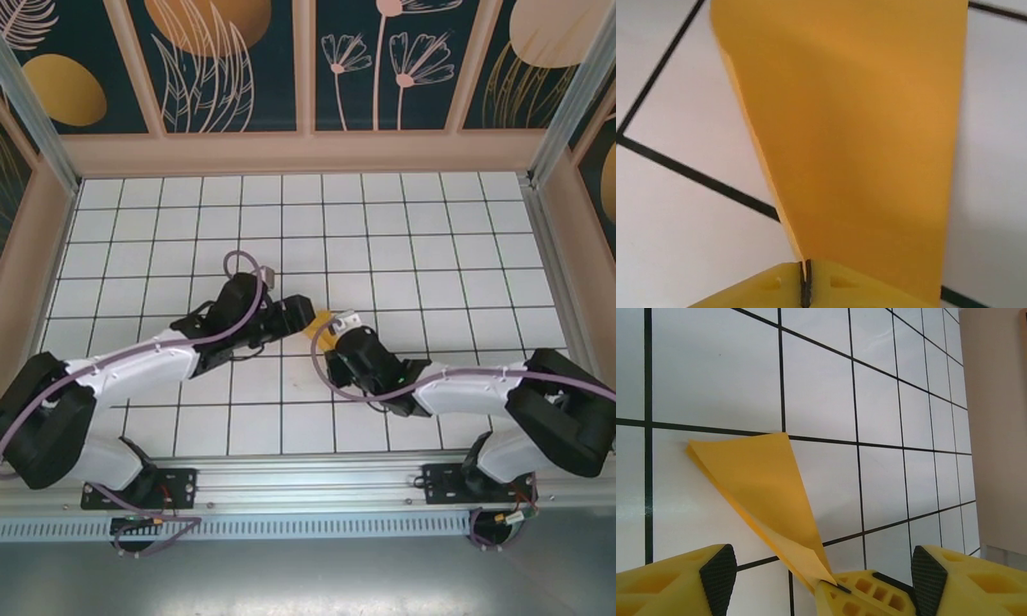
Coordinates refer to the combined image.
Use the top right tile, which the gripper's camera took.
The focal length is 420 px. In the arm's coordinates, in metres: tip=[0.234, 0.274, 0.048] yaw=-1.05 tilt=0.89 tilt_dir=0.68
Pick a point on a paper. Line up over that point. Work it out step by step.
Paper: pixel (862, 107)
Going straight down, the gripper lands at: (832, 294)
Offset right in the picture ≈ 0.014 m
Offset up in the picture ≈ 0.060 m
Picture right, in the arm's axes = (cos(yaw), sin(yaw)) = (cos(-1.05), sin(-1.05)) = (0.498, -0.867)
Picture up, in the arm's axes = (-sin(yaw), cos(yaw)) = (0.867, 0.498)
Move = offset right × picture right + offset up × picture up = 0.014 × (0.498, -0.867) + 0.060 × (0.867, 0.498) = (0.059, 0.018) m
New position = tip + move = (0.234, 0.274) + (0.059, 0.018) = (0.293, 0.292) m
Distance to move = √(0.059² + 0.018²) = 0.062 m
Already lined up (within 0.02 m)? 0.062 ≥ 0.02, so no
